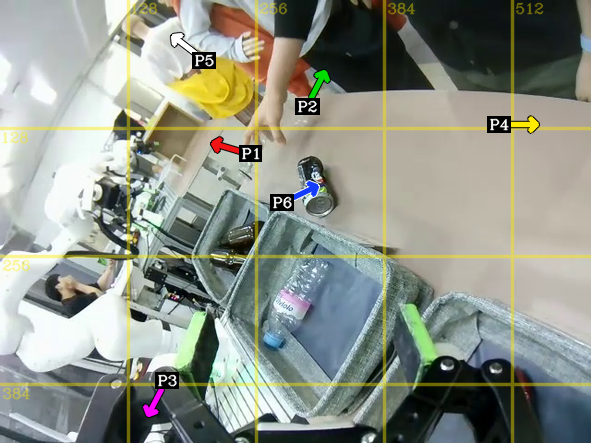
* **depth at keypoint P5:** 1.88 meters
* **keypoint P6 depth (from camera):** 0.63 meters
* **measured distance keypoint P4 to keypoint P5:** 2.23 meters
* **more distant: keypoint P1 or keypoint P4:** keypoint P1
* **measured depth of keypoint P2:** 1.12 meters
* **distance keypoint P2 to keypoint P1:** 1.10 meters
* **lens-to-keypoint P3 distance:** 0.10 meters
